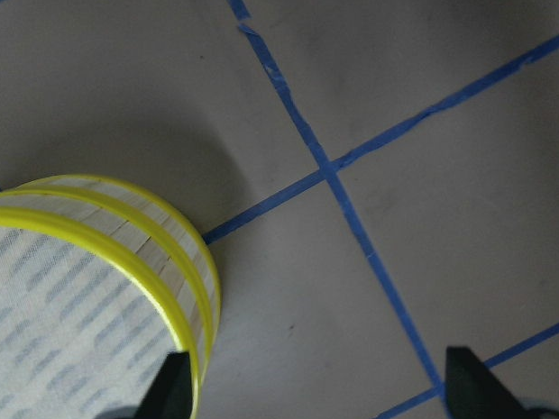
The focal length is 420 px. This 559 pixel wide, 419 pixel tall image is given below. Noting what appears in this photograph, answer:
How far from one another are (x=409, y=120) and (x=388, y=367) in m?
0.226

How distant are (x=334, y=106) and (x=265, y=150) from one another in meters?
0.065

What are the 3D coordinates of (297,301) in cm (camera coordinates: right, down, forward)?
(1.6, 8.2, 37.2)

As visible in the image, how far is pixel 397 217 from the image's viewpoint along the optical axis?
357mm

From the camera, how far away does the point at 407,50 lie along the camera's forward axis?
32.5cm

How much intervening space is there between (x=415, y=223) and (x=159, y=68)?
244mm

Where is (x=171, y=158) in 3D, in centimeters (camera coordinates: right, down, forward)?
(-8.7, -4.1, 33.9)

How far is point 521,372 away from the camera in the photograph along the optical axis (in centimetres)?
39.7

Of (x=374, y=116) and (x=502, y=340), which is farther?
(x=502, y=340)

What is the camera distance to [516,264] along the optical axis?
37.1 centimetres

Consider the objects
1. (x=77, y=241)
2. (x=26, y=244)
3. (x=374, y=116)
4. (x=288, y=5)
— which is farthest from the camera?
(x=374, y=116)

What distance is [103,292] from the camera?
0.270 m

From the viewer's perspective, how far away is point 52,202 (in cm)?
24.9

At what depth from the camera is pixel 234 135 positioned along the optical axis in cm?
33.6

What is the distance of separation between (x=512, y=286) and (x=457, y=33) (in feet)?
0.739

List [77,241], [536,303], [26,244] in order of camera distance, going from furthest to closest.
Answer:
[536,303]
[26,244]
[77,241]

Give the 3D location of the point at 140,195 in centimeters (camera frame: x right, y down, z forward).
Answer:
(-10.7, -1.1, 32.4)

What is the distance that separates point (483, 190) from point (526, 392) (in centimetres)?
21.1

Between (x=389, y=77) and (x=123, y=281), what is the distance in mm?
246

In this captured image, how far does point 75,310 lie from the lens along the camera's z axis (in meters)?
0.273

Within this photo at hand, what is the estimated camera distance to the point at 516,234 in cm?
36.4

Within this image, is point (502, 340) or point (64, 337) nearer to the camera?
point (64, 337)
